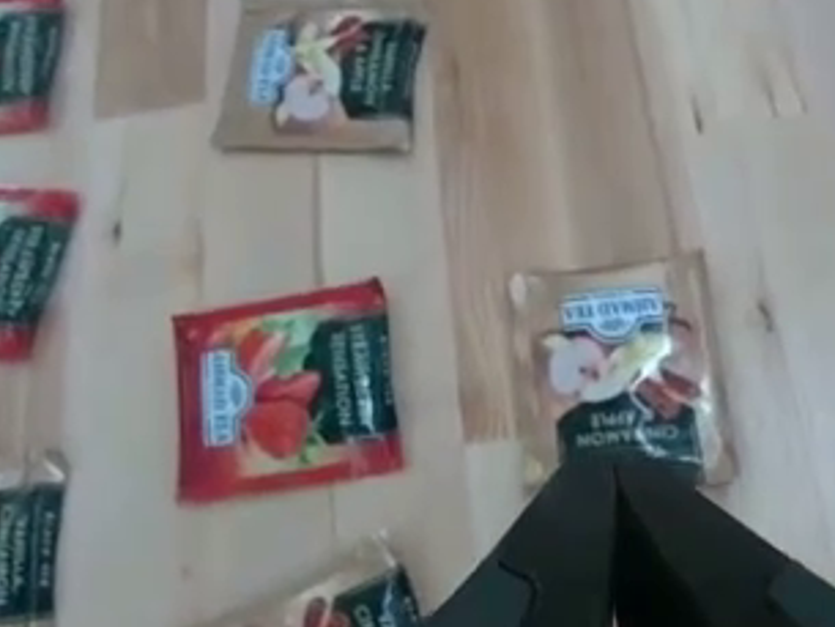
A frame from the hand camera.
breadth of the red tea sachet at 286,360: 70 millimeters
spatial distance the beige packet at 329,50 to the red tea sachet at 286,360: 121 millimeters
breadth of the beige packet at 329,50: 73 millimeters
